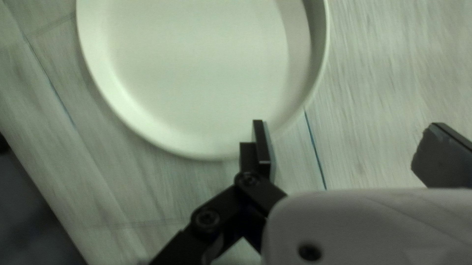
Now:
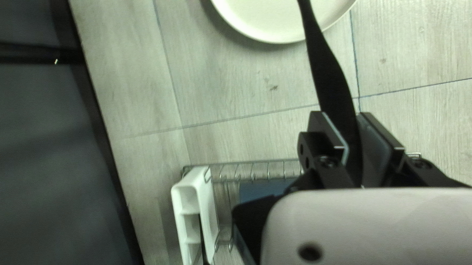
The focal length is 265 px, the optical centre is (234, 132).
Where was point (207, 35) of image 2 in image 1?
[128, 132]
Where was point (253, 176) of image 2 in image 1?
out of view
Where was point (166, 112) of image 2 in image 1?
[110, 209]
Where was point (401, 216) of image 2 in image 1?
on the gripper
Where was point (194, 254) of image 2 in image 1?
out of view
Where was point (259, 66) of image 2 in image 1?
[197, 169]
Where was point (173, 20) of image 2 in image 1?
[87, 116]
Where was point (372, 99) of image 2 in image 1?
hidden
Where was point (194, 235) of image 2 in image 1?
out of view
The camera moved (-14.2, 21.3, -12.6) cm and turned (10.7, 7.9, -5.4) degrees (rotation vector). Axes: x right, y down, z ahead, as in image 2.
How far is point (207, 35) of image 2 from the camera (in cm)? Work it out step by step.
In image 1: (128, 132)
Lens distortion: small
Without the rotation = (128, 132) rotated by (-10.7, -7.9, 5.4) degrees = (79, 171)
Parallax in y = 171 - 35 = 136 px
Pixels from centre = 171 - 132 = 39 px
Depth = (focal length × move down - pixels from centre × move ahead) / parallax = (265 × 21.3 - 39 × (-12.6)) / 136 = (5644.5 - (-491.4)) / 136 = 6135.9 / 136 = 45.1 cm
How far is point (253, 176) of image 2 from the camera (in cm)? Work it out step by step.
In image 1: out of view, so can't triangulate
Estimated depth ≈ 48.2 cm
